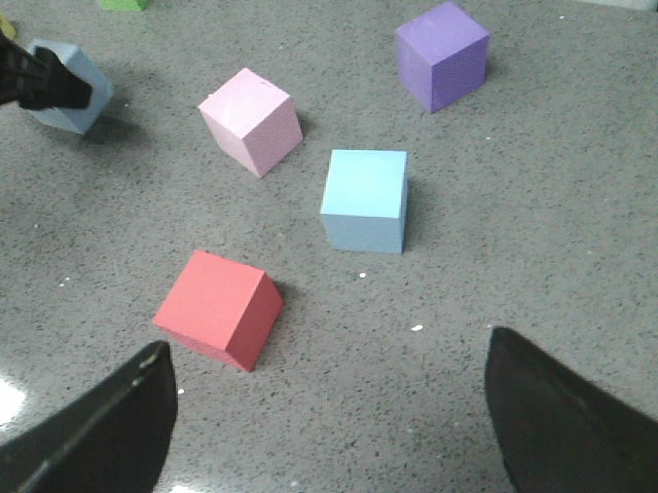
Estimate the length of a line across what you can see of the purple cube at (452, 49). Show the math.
Real size ≈ 9.0 cm
Edge pixels: (400, 79), (486, 31)
Size in the image = sqrt((486 - 400)^2 + (79 - 31)^2) = 98 px
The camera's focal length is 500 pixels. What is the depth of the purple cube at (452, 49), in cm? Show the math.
Depth = focal length * real size / size in the image = 500 * 9.0 / 98 = 45.9 cm
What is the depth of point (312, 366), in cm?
38.5
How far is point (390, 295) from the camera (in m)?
0.403
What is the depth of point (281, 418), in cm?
37.0
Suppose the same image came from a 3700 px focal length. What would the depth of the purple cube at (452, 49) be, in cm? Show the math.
Depth = focal length * real size / size in the image = 3700 * 9.0 / 98 = 339.8 cm
